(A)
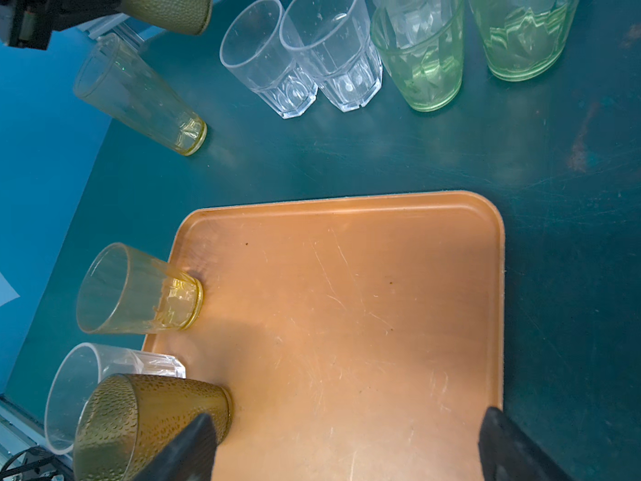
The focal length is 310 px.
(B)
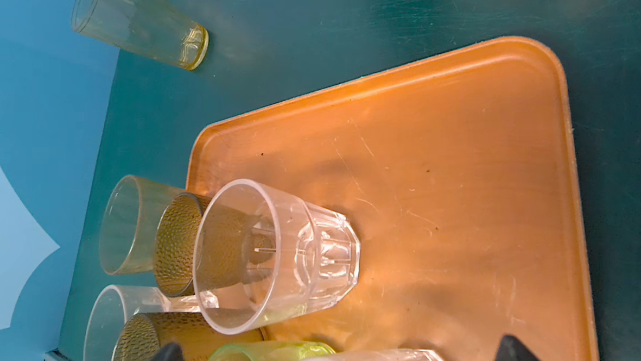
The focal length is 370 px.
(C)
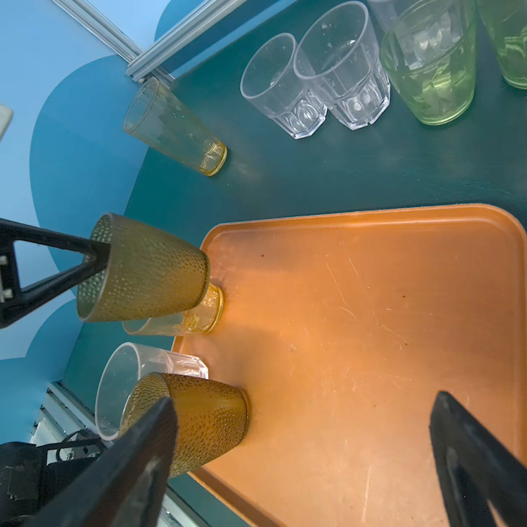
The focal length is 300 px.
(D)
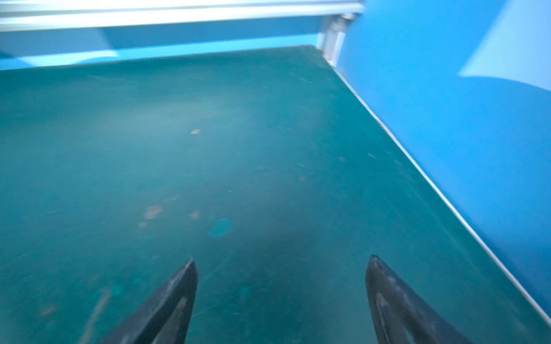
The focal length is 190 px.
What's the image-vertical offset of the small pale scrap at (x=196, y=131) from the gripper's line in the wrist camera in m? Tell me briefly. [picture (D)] Just 0.003 metres up.
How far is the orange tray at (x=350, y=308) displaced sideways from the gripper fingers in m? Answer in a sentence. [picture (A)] My estimate is 0.013 metres right.
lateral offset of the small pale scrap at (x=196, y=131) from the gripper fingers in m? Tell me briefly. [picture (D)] Around 0.103 metres left.
